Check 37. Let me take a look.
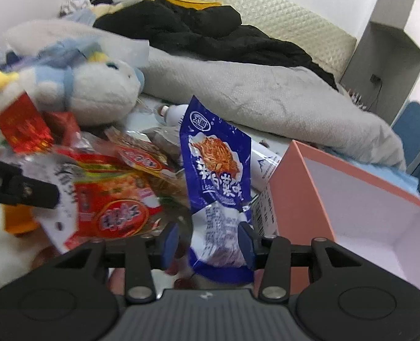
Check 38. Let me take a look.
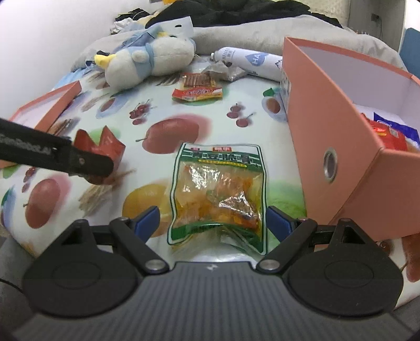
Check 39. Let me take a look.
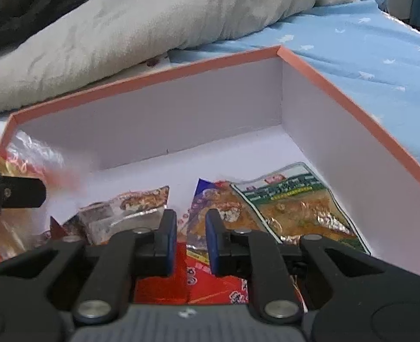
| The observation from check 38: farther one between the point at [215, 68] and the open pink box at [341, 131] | The point at [215, 68] |
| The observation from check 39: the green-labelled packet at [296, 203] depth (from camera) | 30 cm |
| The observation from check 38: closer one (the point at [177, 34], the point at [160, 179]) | The point at [160, 179] |
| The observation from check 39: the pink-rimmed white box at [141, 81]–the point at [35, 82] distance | 30 cm |
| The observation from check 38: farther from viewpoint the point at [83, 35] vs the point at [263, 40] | The point at [83, 35] |
